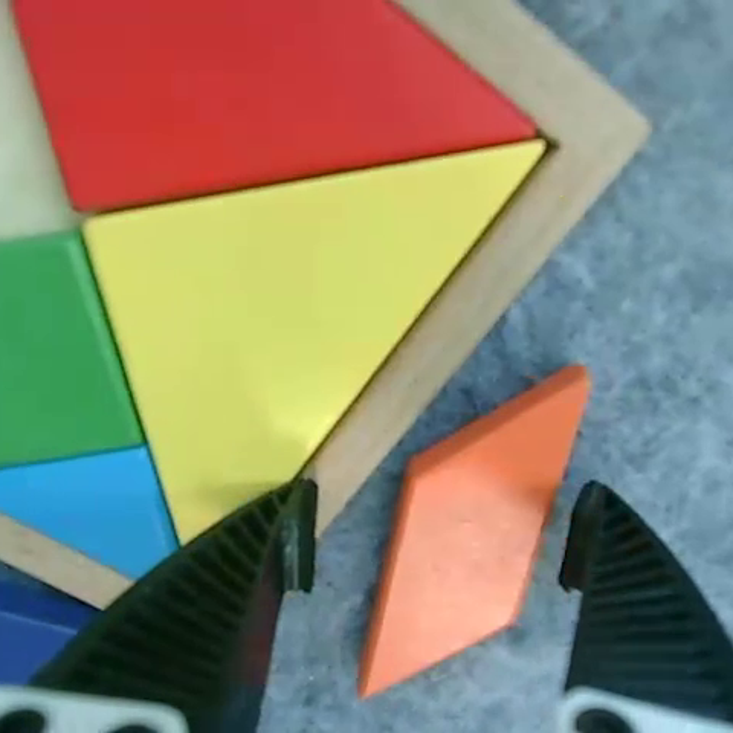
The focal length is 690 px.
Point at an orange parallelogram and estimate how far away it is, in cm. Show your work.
Location: (475, 527)
Edges: (398, 507), (536, 552)
Apparent size = sqrt((536 - 398)^2 + (552 - 507)^2) = 145 px
Physical size ≈ 2.6 cm
Depth = focal length * physical size / apparent size = 690 * 2.6 / 145 = 12.4 cm
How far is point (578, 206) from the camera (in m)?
0.097
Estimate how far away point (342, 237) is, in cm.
10.0
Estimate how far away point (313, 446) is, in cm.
11.3
